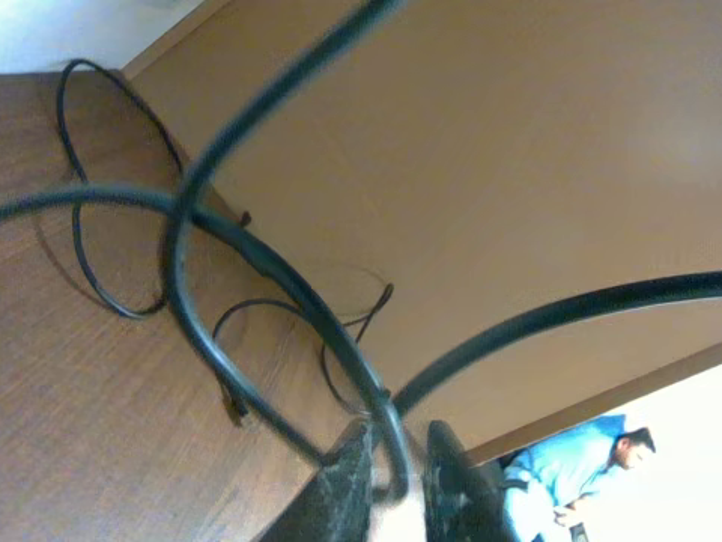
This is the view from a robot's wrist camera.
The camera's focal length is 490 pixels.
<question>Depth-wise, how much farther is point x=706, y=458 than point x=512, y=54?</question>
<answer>184.7 cm.</answer>
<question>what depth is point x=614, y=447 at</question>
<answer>259.1 cm.</answer>
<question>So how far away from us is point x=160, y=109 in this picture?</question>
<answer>72.9 cm.</answer>
